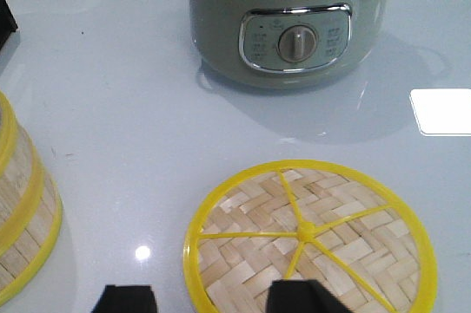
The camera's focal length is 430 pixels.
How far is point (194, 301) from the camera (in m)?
0.363
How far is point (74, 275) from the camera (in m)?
0.408
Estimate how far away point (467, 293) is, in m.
0.370
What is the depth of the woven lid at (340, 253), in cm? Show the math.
True size ≈ 21.8 cm
Endpoints: (186, 281), (428, 238)
Size in pixels = √((428 - 186)² + (281 - 238)²) = 246 px
Distance = focal length · true size / size in pixels = 430 · 21.8 / 246 = 38.1 cm
